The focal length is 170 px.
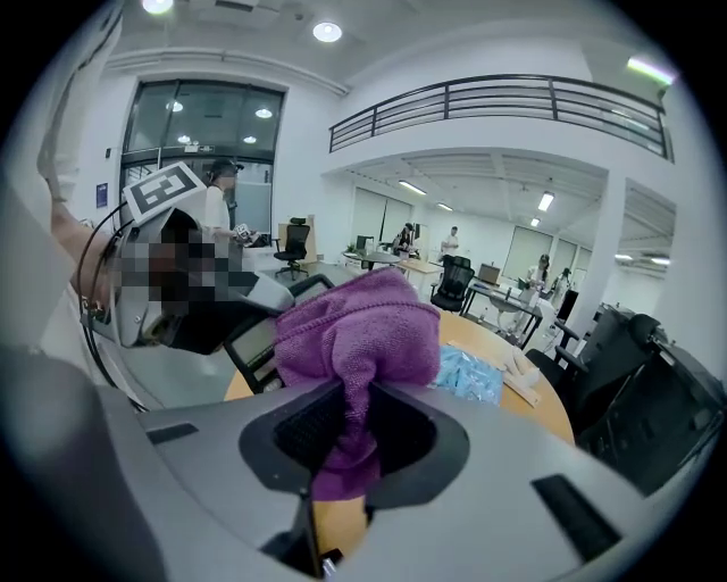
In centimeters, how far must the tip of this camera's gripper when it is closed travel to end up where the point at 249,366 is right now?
8.6

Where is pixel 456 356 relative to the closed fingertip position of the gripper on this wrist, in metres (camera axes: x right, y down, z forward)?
(0.288, 0.128, 0.332)

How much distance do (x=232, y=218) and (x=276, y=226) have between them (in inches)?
40.86

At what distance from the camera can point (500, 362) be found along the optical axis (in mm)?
433

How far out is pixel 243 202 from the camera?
10.322 ft

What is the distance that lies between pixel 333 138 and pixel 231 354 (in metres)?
5.158

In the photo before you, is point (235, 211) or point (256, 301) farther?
point (235, 211)

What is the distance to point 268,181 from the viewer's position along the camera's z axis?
3296 mm

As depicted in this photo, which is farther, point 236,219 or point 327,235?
point 327,235

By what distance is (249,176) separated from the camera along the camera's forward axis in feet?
9.791

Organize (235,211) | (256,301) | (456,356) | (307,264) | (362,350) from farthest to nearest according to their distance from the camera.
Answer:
1. (307,264)
2. (235,211)
3. (456,356)
4. (256,301)
5. (362,350)

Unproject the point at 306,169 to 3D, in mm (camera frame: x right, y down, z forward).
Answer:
(-1284, -3023, 3540)

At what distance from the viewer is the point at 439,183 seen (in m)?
3.674

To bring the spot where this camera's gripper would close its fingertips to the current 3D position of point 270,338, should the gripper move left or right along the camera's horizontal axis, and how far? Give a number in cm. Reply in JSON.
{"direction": "left", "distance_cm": 6.8}

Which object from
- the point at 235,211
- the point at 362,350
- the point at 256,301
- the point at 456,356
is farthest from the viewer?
the point at 235,211

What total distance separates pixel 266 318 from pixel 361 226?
5669mm

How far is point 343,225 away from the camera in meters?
4.889

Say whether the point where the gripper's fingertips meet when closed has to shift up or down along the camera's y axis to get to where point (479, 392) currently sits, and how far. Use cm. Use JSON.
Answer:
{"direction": "down", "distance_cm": 18.3}

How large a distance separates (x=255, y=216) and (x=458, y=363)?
14.783 feet

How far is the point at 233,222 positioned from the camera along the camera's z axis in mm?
3156

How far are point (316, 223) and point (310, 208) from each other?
1.380 feet

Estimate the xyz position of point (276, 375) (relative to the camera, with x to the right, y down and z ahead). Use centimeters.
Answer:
(-7.0, 7.0, 13.0)

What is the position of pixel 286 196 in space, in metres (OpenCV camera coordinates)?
(-1.706, -2.319, 3.559)

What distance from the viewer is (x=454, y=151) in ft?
5.764

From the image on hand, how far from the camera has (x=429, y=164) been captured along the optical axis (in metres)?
2.770

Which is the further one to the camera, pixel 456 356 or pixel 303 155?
pixel 303 155

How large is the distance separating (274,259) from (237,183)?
1.940 metres
